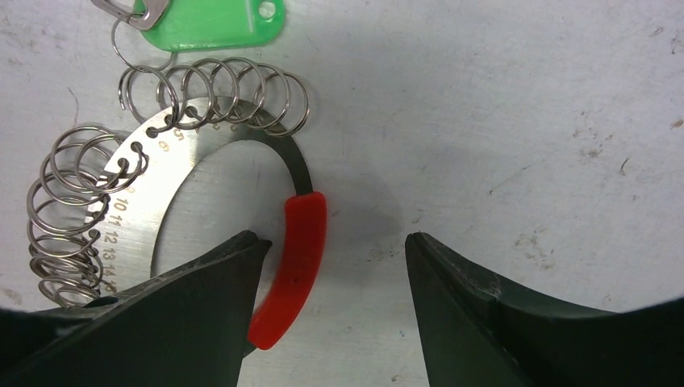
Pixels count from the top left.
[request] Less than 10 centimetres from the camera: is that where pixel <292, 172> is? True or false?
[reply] false
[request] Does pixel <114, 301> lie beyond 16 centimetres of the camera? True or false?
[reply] false
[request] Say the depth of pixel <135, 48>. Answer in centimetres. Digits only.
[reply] 11.9
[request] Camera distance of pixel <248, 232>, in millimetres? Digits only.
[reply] 138
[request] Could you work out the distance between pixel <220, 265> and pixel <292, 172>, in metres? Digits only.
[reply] 0.055
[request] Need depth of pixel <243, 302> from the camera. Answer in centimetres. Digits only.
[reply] 11.9
